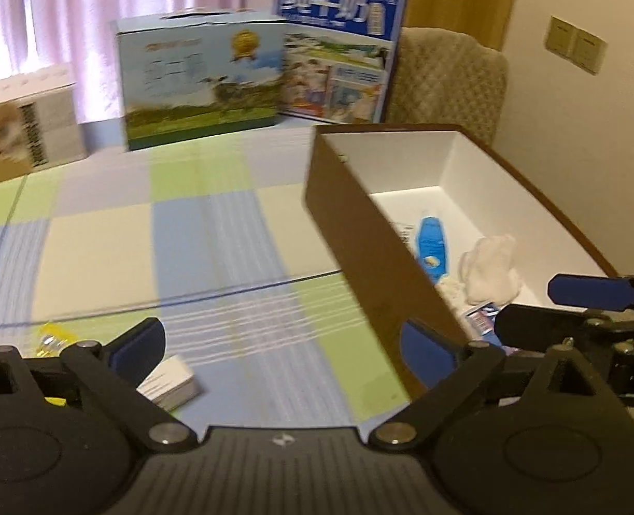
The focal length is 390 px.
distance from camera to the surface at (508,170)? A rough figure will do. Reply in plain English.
46 cm or so.
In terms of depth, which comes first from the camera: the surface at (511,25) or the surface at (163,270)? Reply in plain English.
The surface at (163,270), by the look of it.
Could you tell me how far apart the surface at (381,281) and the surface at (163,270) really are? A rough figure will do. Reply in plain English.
Approximately 23 cm.
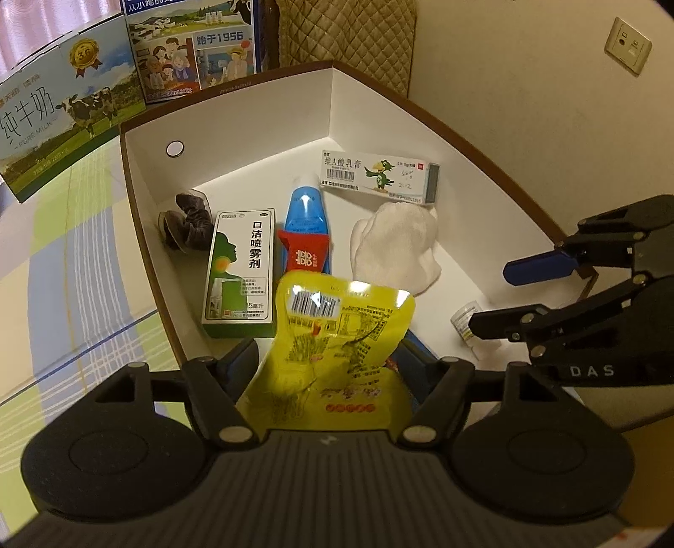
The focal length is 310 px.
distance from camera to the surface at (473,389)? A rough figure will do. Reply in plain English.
9 cm or so.
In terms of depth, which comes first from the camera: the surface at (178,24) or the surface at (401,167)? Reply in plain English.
The surface at (401,167), by the look of it.
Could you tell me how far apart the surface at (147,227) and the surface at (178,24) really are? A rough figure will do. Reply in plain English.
Approximately 38 cm.
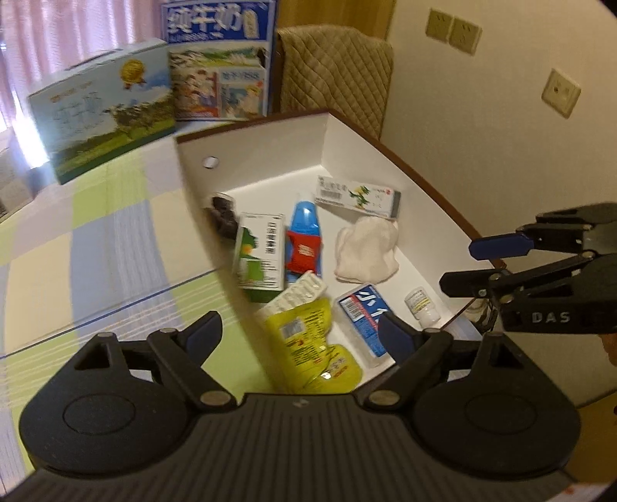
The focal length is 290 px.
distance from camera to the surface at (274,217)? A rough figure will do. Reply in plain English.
36 cm or so.
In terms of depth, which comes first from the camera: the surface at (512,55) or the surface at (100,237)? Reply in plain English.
The surface at (100,237), by the look of it.
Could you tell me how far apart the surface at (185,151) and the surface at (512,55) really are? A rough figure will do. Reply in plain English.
Approximately 74 cm.
